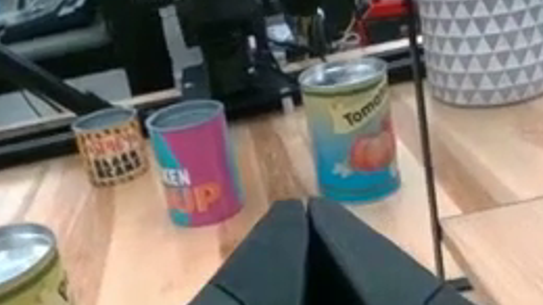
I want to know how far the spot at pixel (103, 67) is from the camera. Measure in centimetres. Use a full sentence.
From the lens, the spot at pixel (103, 67) is about 111.7 cm away.

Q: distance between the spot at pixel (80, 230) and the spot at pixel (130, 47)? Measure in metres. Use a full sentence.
The vector from the spot at pixel (80, 230) to the spot at pixel (130, 47) has a length of 0.552 m.

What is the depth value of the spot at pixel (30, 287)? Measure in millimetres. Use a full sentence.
In camera coordinates, the spot at pixel (30, 287) has a depth of 328 mm.

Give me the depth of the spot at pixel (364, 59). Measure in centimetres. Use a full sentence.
The distance between the lens and the spot at pixel (364, 59) is 53.0 cm.

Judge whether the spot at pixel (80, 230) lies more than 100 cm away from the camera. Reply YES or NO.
NO

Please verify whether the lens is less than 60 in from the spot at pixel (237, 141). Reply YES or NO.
YES

